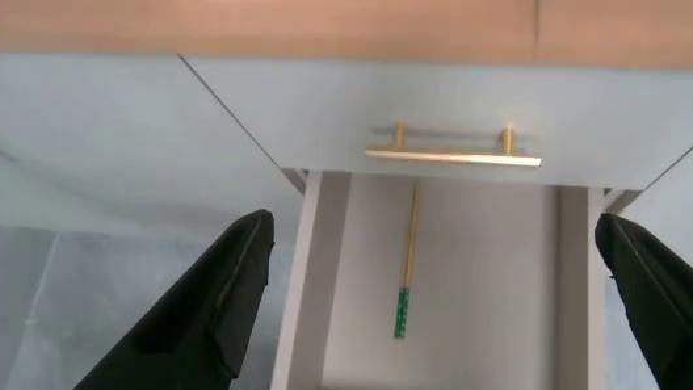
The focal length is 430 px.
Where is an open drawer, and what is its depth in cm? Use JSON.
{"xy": [499, 315], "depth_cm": 62.6}
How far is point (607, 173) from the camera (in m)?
0.420
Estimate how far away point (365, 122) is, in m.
0.372
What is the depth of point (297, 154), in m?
0.449
